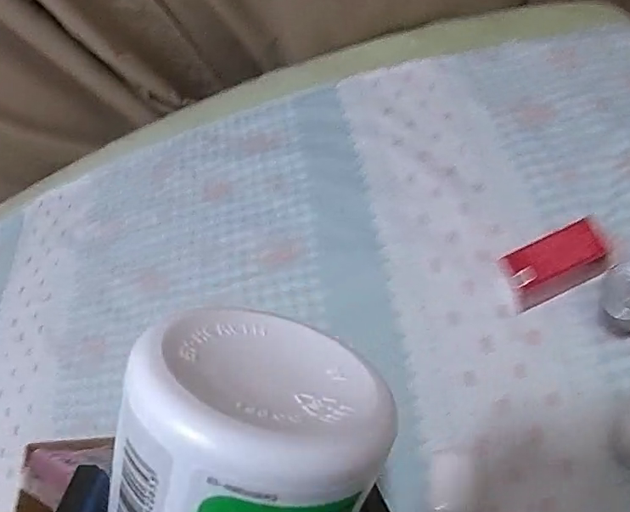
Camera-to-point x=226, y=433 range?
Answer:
7.3 centimetres
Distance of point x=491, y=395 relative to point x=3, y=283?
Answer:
72.3 centimetres
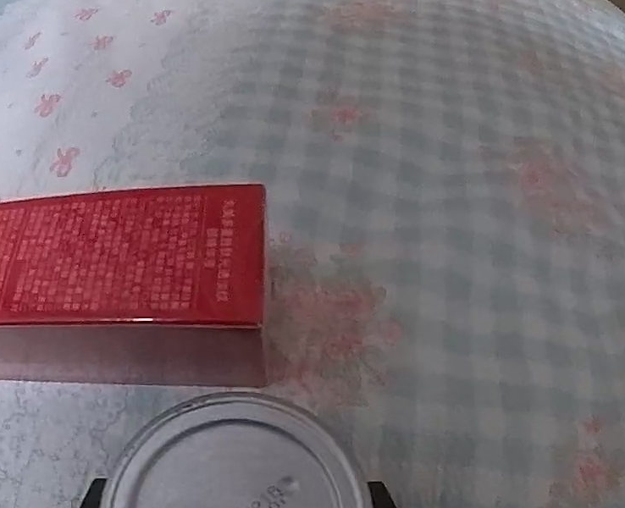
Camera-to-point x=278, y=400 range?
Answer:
9.4 centimetres
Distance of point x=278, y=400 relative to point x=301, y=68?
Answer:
17.4 centimetres
